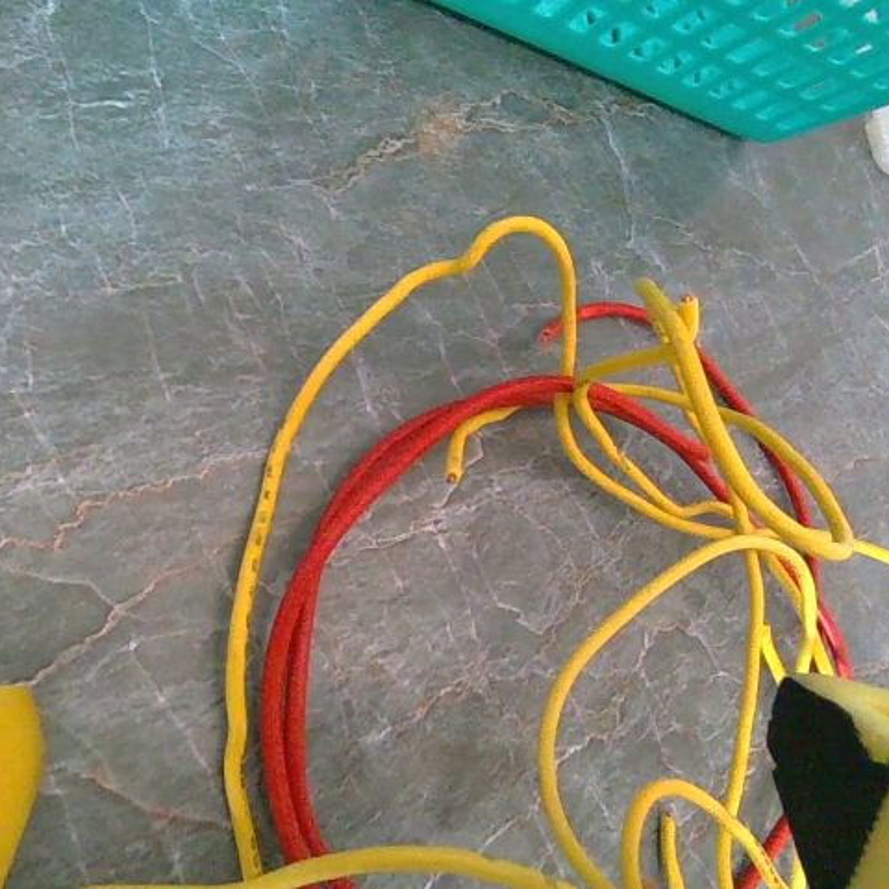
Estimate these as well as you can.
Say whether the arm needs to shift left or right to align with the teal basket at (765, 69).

right

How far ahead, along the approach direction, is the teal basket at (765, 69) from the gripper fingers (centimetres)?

approx. 15cm

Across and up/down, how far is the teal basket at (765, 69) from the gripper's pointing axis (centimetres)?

right: 9cm, up: 8cm

